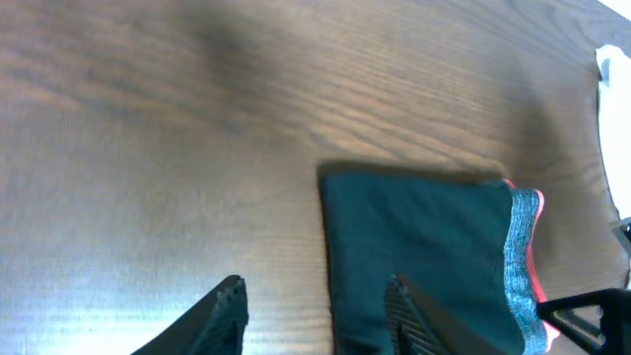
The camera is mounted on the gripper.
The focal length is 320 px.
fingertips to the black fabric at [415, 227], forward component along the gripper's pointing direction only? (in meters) 0.195 meters
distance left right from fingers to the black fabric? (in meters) right 0.098 meters
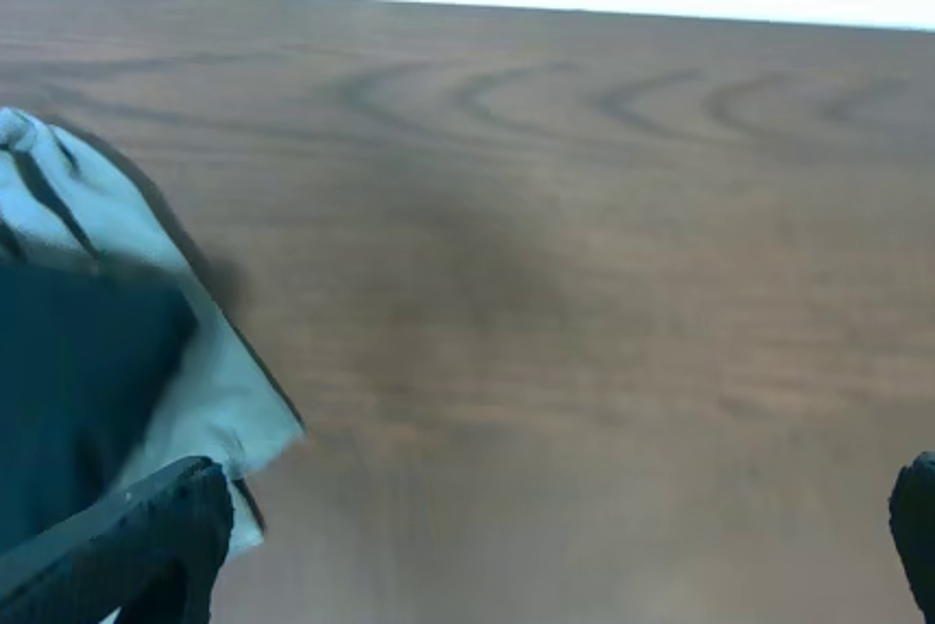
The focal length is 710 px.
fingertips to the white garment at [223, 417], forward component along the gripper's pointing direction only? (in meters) 0.224 meters
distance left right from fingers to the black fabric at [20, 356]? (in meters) left 0.217 meters
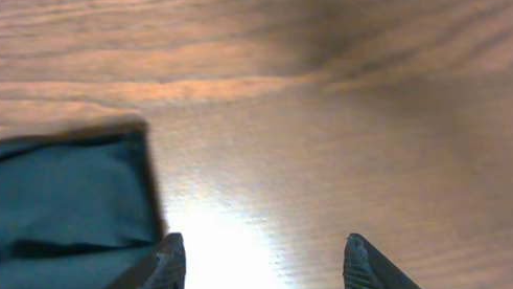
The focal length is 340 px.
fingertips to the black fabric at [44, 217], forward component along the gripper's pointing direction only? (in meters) 0.129 meters
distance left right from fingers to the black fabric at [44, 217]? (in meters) left 0.165 meters
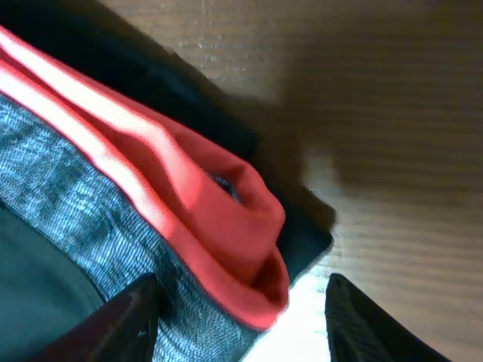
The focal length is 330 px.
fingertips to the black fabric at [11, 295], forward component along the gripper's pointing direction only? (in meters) 0.023 meters
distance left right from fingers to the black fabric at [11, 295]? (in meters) left 0.090 meters
